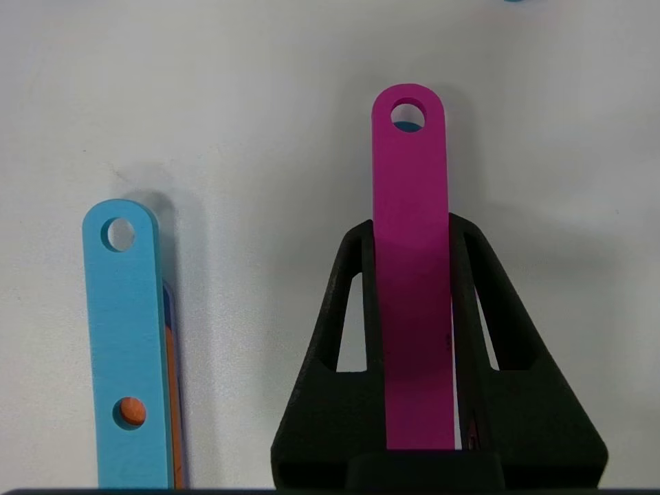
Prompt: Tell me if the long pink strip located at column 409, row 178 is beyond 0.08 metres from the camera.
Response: Yes.

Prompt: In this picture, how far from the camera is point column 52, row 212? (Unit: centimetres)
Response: Around 14.4 centimetres.

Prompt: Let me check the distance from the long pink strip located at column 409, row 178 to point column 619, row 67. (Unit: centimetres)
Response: Around 7.3 centimetres.

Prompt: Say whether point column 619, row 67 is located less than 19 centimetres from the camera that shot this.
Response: Yes.

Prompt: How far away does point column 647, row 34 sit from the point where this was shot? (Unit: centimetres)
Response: Depth: 12.3 centimetres.

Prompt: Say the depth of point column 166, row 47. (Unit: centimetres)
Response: The depth is 14.0 centimetres.

